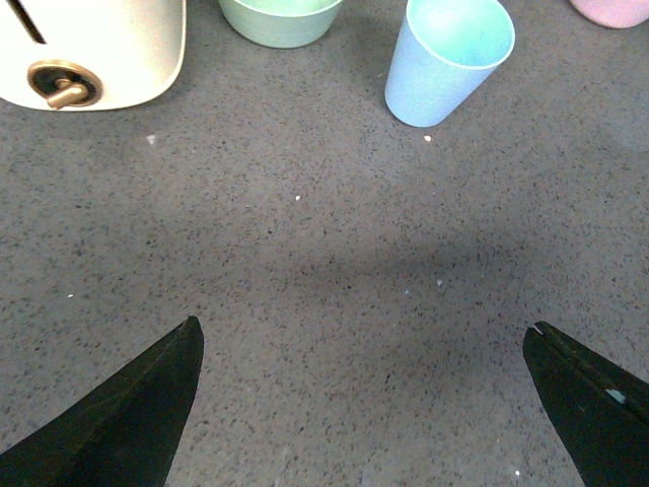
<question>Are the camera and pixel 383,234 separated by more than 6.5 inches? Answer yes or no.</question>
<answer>Yes.</answer>
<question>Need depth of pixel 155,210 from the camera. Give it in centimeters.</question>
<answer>I'd say 27.6 centimeters.</answer>
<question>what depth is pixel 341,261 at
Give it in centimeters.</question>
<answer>Approximately 28.8 centimeters.</answer>
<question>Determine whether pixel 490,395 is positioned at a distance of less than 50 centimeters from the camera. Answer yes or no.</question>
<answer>Yes.</answer>
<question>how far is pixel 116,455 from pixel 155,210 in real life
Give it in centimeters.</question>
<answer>That's roughly 23.2 centimeters.</answer>
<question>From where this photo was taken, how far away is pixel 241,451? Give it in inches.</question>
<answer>About 9.3 inches from the camera.</answer>
